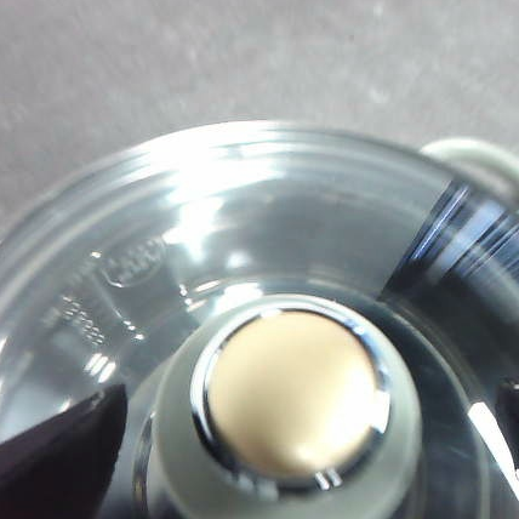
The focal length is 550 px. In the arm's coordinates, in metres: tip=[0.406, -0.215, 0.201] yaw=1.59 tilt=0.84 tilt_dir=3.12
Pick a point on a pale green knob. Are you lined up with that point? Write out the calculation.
Pale green knob: pixel (295, 397)
Going straight down, the gripper lands at: (314, 399)
Gap right in the image ~ -0.004 m
Gap up in the image ~ -0.002 m
Image right, in the arm's axes = (cos(yaw), sin(yaw)) = (cos(1.59), sin(1.59)) = (-0.019, 1.000)
Image up, in the arm's axes = (-sin(yaw), cos(yaw)) = (-1.000, -0.019)
Move = gap right * image right + gap up * image up = -0.004 * (-0.019, 1.000) + (-0.002) * (-1.000, -0.019) = (0.002, -0.004) m
Goal = tip + move = (0.406, -0.215) + (0.002, -0.004) = (0.408, -0.219) m
Distance to move = sqrt(0.002**2 + (-0.004)**2) = 0.004 m
Lined up (within 0.02 m)? 0.004 < 0.02, so yes
